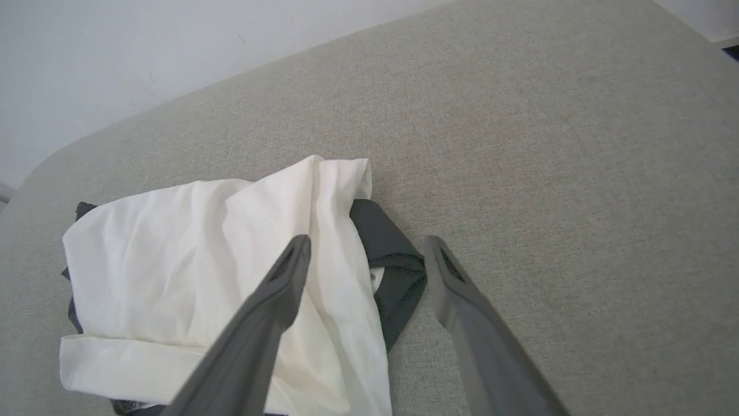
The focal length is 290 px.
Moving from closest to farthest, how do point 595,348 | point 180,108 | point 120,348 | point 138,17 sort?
point 595,348 < point 120,348 < point 180,108 < point 138,17

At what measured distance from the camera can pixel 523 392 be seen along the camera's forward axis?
5.5cm

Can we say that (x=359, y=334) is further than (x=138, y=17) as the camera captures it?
No

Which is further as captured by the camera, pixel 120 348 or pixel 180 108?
pixel 180 108

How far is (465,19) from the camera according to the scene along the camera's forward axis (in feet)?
1.096

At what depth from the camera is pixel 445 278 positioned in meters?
0.087

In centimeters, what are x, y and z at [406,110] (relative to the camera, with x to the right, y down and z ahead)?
(3.6, -8.9, 26.6)

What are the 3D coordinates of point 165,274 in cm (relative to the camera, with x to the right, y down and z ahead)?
(-15.8, 5.4, 21.9)

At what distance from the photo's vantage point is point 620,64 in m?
0.241

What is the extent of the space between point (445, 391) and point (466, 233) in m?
0.098

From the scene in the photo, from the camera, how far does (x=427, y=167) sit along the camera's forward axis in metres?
0.227

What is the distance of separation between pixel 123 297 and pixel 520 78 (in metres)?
0.383

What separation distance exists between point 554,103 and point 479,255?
0.489 ft

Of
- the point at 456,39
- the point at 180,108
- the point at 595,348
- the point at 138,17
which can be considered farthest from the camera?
the point at 138,17

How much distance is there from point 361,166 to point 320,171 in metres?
0.030

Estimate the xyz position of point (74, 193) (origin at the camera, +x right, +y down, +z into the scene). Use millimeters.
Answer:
(-404, -16, 374)

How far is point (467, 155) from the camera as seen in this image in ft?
0.735

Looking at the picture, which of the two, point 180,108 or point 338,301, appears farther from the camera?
point 180,108

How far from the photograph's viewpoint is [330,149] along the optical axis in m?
0.265

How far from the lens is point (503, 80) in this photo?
0.258 metres

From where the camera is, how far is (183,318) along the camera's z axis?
21.1cm

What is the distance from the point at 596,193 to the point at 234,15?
600mm

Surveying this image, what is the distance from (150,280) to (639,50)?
463 mm
